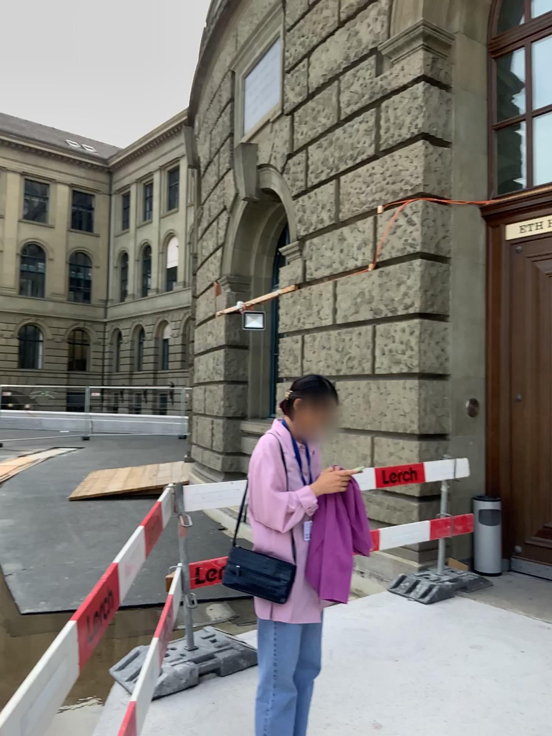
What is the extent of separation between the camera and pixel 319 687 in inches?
125

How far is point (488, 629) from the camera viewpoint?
13.0ft

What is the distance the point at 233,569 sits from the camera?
2314 mm

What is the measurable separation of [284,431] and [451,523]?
112 inches

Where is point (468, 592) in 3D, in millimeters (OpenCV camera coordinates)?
(1446, 1710, 4637)

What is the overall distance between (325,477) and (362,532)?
13.0 inches

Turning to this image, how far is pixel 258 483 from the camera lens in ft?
7.68

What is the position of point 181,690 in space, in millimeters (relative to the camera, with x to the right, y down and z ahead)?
(-496, 1673, 3168)

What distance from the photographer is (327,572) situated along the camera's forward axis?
2.35 metres

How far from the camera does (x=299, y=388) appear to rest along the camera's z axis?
2408mm

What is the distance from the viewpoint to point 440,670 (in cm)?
340

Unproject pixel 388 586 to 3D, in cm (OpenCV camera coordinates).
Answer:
(86, 171, 475)

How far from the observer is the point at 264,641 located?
7.79 feet

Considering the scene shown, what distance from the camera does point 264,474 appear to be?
7.70ft
